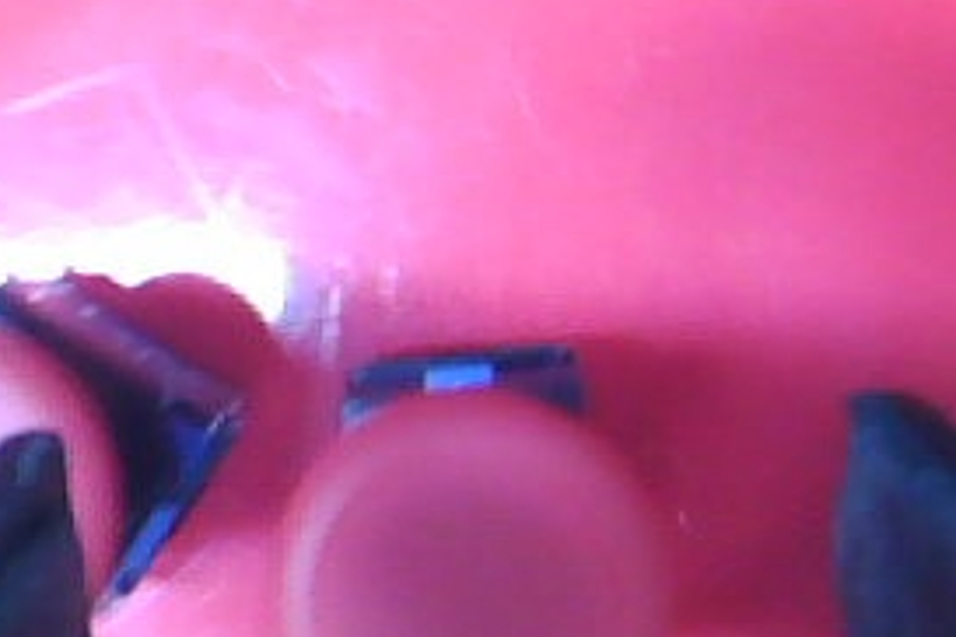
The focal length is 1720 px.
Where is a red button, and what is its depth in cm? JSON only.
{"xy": [474, 547], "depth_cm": 16.5}
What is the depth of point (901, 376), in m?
0.239
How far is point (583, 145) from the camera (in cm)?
24.3
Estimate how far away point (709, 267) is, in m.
0.241
